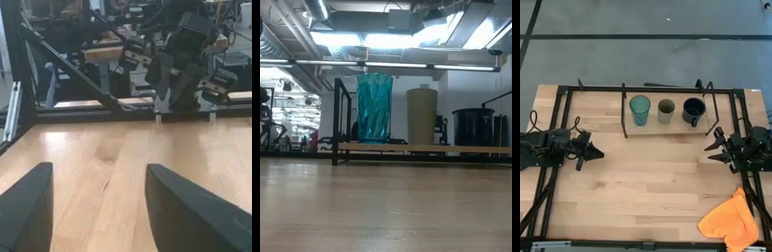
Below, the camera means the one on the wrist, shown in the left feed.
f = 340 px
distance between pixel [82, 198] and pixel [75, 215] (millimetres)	40
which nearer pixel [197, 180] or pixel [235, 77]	pixel [197, 180]
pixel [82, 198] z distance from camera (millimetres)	474
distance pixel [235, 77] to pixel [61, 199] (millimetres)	340
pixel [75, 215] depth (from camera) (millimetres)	436
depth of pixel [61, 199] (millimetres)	476
